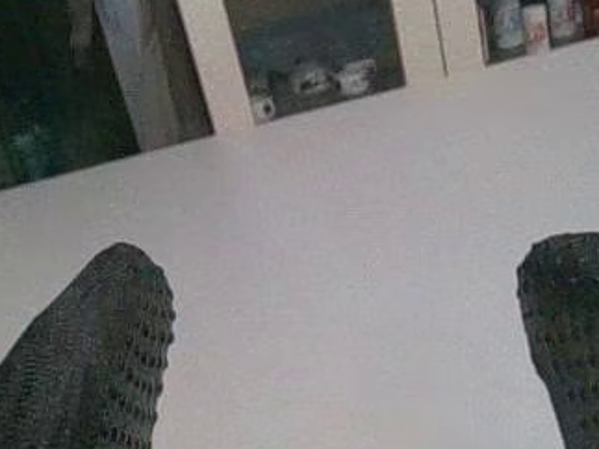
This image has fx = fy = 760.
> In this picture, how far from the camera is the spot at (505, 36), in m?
~1.135 m.
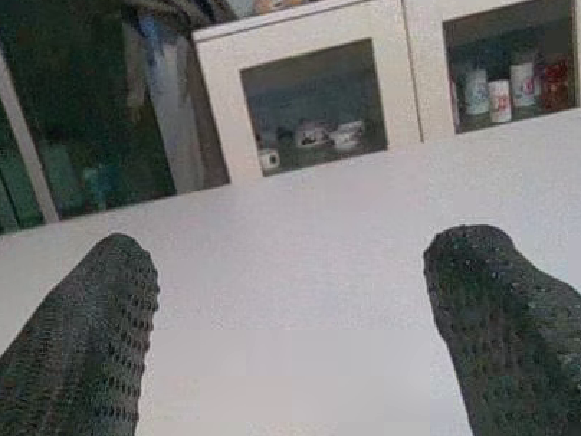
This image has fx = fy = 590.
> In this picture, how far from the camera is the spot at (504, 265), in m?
~0.085 m.
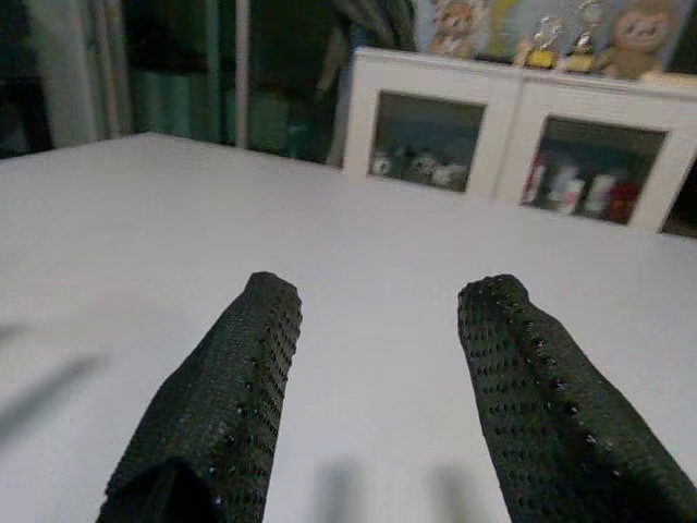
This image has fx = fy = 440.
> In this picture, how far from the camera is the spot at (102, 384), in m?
~0.228 m.
